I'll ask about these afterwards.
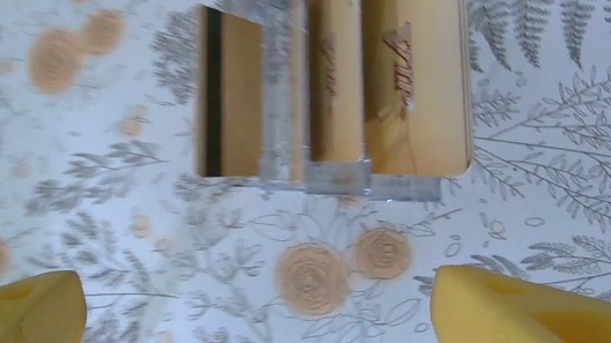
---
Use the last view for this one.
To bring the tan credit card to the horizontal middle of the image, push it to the left.
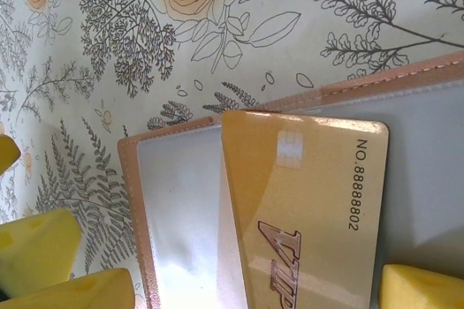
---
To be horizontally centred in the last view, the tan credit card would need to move left.
